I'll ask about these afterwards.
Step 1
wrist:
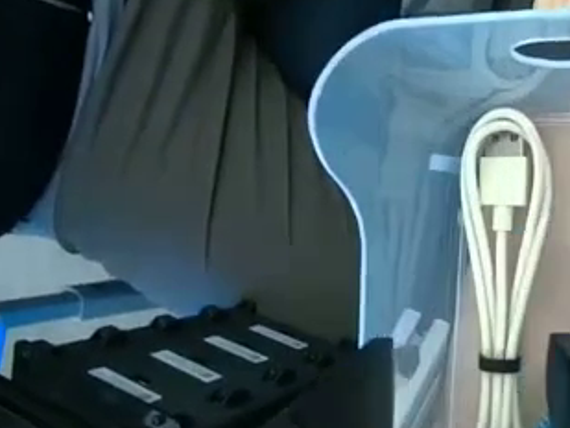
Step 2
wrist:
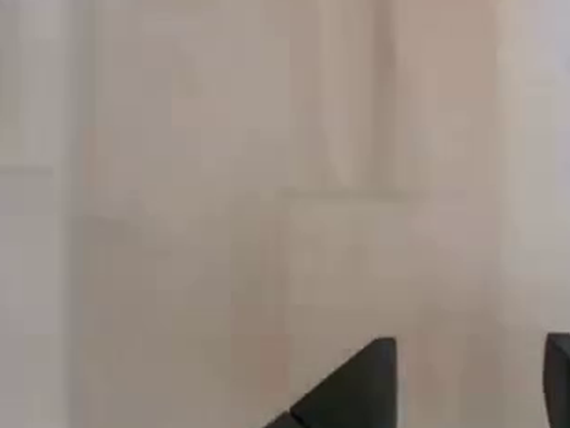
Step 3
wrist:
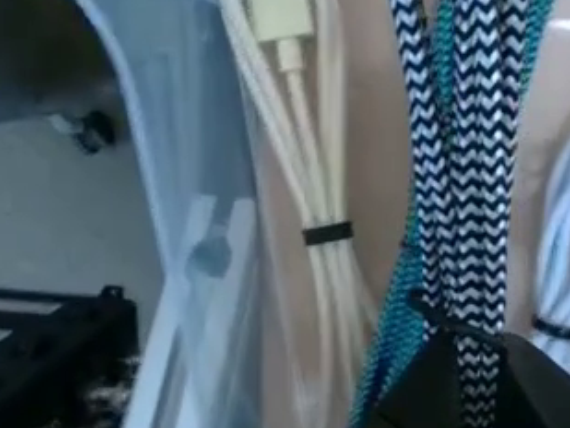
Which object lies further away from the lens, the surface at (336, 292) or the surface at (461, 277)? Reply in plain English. That would be the surface at (336, 292).
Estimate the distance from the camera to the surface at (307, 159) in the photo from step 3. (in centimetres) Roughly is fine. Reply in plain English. Estimated at 16 cm.
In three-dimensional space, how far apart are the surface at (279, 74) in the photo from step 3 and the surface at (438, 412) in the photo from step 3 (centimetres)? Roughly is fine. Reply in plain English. It's about 11 cm.
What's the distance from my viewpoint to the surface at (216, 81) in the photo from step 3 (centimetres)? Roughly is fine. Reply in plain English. It's about 16 cm away.
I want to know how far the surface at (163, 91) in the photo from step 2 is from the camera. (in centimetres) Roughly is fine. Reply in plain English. Roughly 13 cm from the viewpoint.
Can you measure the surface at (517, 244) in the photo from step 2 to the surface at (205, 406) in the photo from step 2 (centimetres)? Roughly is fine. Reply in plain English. Approximately 7 cm.
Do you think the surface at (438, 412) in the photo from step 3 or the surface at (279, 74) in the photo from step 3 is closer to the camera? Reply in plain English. Closer: the surface at (438, 412) in the photo from step 3
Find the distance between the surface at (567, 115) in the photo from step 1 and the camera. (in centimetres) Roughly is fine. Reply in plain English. I'd estimate 17 cm.
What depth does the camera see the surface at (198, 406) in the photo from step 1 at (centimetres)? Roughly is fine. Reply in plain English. The depth is 32 cm.
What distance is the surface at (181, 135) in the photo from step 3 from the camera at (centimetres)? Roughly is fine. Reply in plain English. Estimated at 15 cm.
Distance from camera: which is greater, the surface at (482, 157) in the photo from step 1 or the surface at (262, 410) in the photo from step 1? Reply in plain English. It's the surface at (262, 410) in the photo from step 1.
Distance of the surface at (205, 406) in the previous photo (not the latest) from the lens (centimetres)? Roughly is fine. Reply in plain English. It's roughly 12 cm from the lens.
